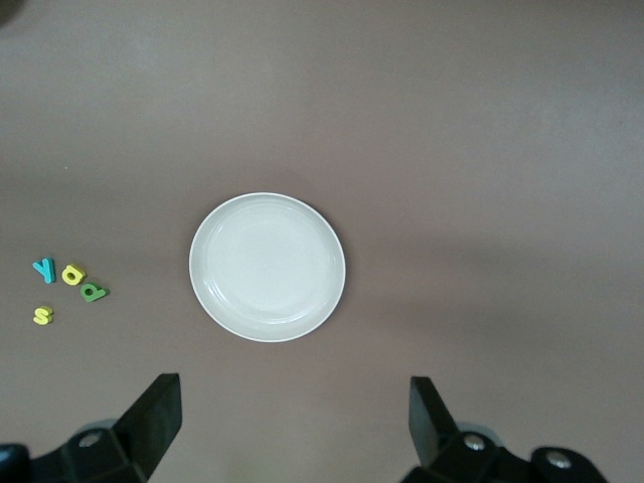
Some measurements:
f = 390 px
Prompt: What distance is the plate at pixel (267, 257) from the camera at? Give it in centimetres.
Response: 51 centimetres

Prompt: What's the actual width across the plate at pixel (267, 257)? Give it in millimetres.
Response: 198 millimetres

